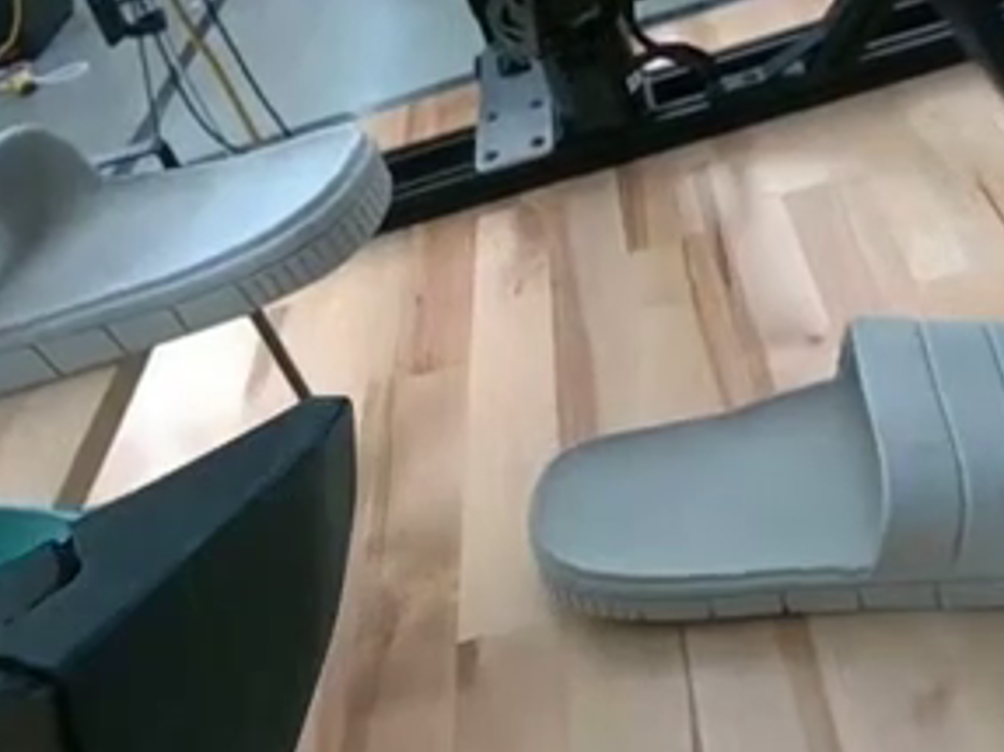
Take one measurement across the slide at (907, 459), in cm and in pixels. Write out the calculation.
True span ≈ 9.7 cm
Edges: (901, 321), (914, 608)
Span in pixels = √((914 - 901)² + (608 - 321)²) = 287 px
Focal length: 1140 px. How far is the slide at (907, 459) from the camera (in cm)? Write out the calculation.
Distance from the camera = focal length · true span / span in pixels = 1140 · 9.7 / 287 = 38.5 cm
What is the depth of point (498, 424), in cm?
52.8
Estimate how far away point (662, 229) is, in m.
0.618
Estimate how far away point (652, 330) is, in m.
0.551
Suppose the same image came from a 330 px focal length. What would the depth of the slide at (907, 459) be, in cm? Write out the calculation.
Distance from the camera = focal length · true span / span in pixels = 330 · 9.7 / 287 = 11.2 cm
